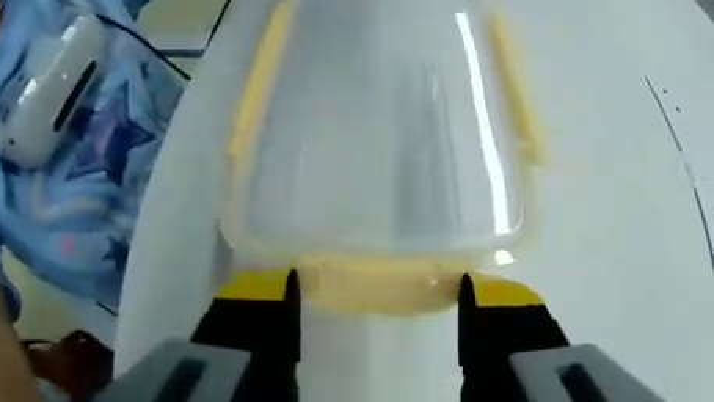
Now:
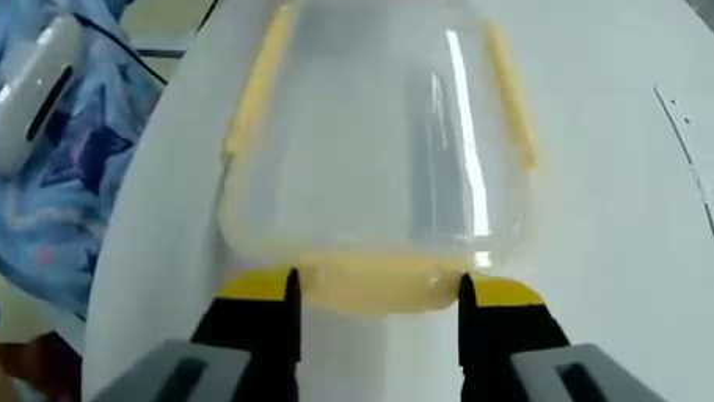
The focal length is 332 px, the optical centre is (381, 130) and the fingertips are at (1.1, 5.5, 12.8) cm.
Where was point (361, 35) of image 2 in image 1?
[362, 29]
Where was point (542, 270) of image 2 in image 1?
[542, 269]
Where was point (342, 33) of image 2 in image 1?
[343, 28]
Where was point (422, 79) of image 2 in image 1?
[423, 74]
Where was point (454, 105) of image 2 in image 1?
[454, 101]
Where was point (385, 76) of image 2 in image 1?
[385, 71]
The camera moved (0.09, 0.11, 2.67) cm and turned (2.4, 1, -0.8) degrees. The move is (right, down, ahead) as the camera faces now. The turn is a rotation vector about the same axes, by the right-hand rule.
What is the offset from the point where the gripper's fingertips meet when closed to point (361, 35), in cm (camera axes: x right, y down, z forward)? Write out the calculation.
In image 1: (362, 29)
Lens distortion: small
Without the rotation = (362, 29) rotated by (-2.4, -1, 0.8) degrees = (358, 44)
Parallax in y = 44 - 35 = 9 px, too small to triangulate
Depth: about 27.4 cm
Right of the camera: about -1.7 cm
Down from the camera: about -8.1 cm
From the fingertips = (right, down, depth) - fingertips = (-1.7, -8.1, 27.4) - (1.1, 5.5, 12.8) = (-2.8, -13.6, 14.6) cm
Would the fingertips close on that exact spot? no
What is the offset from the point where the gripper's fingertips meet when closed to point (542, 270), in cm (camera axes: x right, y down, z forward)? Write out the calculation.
In image 1: (542, 269)
Lens distortion: too large to triangulate
Depth: about 19.1 cm
Right of the camera: about 10.9 cm
Down from the camera: about 9.5 cm
From the fingertips = (right, down, depth) - fingertips = (10.9, 9.5, 19.1) - (1.1, 5.5, 12.8) = (9.8, 4.0, 6.3) cm
Would the fingertips close on that exact spot? no
